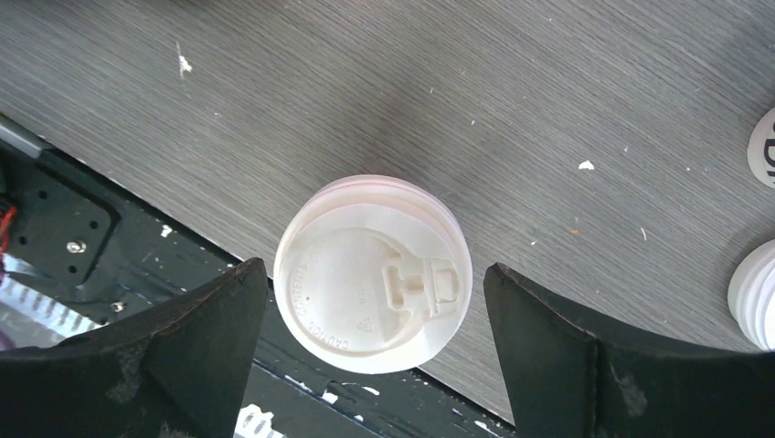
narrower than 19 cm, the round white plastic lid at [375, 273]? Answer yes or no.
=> Yes
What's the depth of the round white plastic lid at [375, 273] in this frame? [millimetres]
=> Looks like 159 mm.
